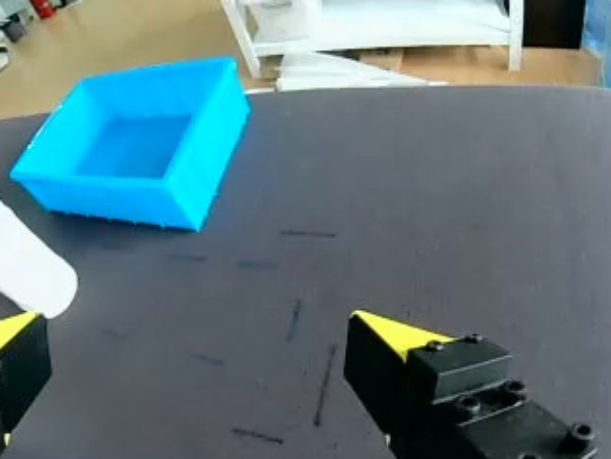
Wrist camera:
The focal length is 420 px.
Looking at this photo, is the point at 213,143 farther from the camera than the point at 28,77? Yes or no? No
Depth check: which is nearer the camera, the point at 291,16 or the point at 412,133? point at 412,133
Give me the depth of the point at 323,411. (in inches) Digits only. 9.9
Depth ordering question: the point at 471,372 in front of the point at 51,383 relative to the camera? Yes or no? Yes
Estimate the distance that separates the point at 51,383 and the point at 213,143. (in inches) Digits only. 10.4
